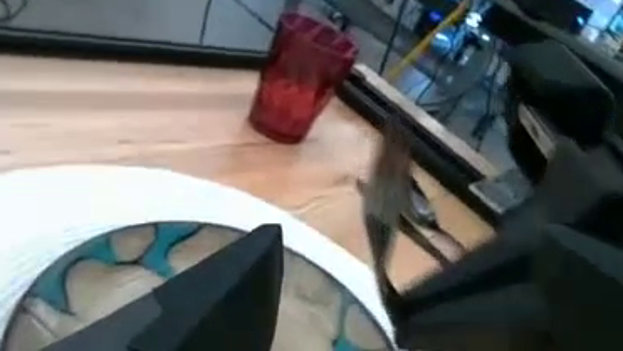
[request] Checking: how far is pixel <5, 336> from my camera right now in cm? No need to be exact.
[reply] 26
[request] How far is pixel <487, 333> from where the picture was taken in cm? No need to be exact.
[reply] 17
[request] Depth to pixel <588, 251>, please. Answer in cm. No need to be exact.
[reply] 9
